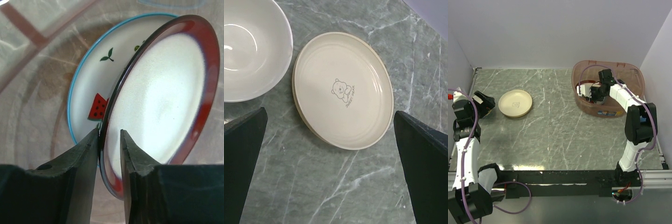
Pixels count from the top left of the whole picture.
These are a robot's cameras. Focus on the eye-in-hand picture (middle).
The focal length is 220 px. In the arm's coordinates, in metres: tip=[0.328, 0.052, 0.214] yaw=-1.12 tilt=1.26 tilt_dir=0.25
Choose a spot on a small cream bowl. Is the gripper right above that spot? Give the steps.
Small cream bowl: at (224, 38)
Where the gripper would land: (257, 138)
Offset right in the image ≈ -0.065 m
Offset up in the image ≈ 0.102 m
Image right, in the arm's axes = (cos(yaw), sin(yaw)) = (cos(-1.12), sin(-1.12)) = (0.436, -0.900)
Image up, in the arm's axes = (-sin(yaw), cos(yaw)) = (0.900, 0.436)
Move = offset right * image right + offset up * image up = -0.065 * (0.436, -0.900) + 0.102 * (0.900, 0.436) = (0.063, 0.103) m
New position = tip + move = (0.328, 0.052) + (0.063, 0.103) = (0.391, 0.155) m
Distance to move = sqrt(0.063^2 + 0.103^2) = 0.121 m
Lined up (within 0.02 m)? 0.121 >= 0.02, so no
